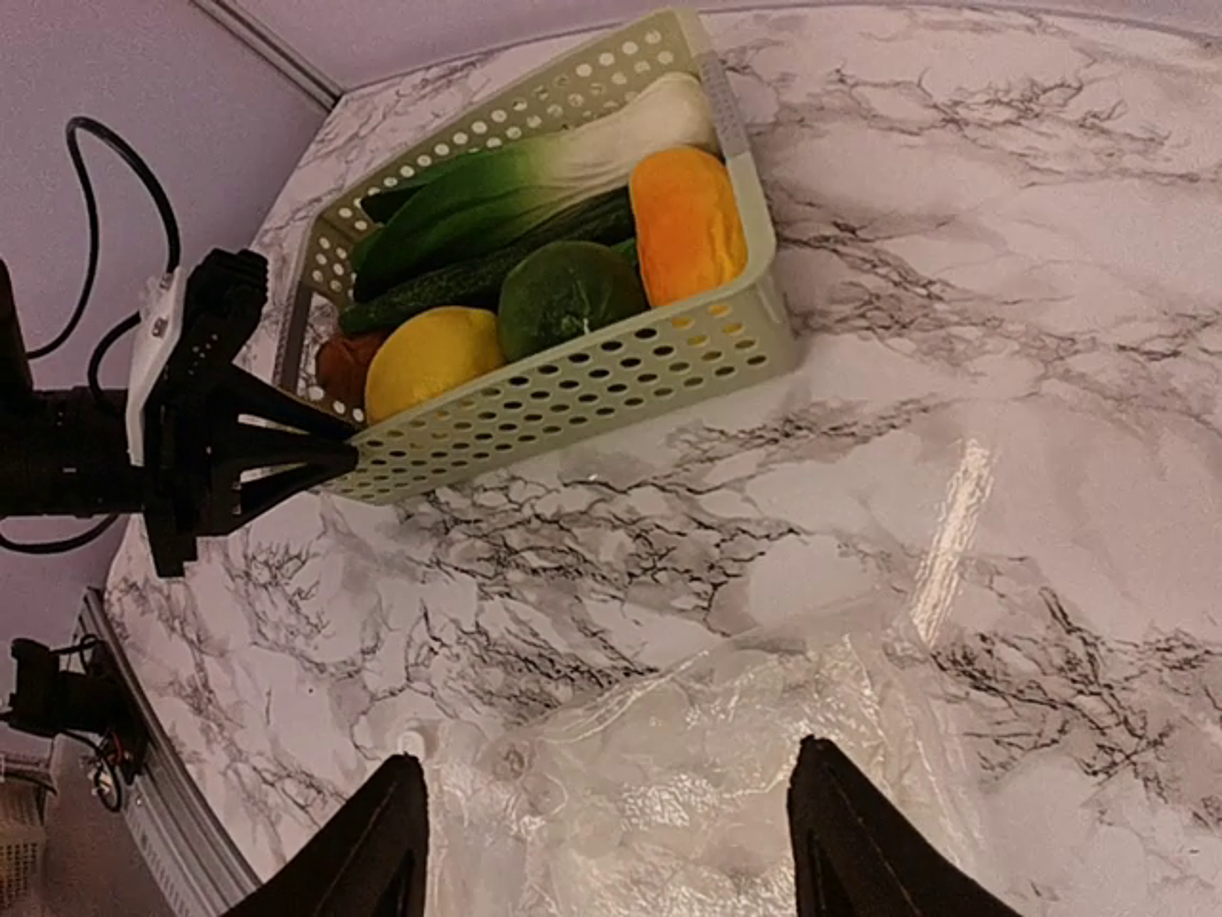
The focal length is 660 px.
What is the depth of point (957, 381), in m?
0.248
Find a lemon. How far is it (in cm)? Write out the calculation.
Position in the image: (443, 348)
Opposite edges: (367, 382), (495, 326)
Size in pixels = sqrt((495 - 367)^2 + (382 - 326)^2) = 140 px
True size ≈ 7.0 cm
Distance = focal length * true size / size in pixels = 660 * 7.0 / 140 = 33.0 cm
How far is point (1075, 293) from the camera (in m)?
0.228
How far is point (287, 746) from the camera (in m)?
0.379
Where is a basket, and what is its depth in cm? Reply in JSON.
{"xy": [718, 342], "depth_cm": 25.9}
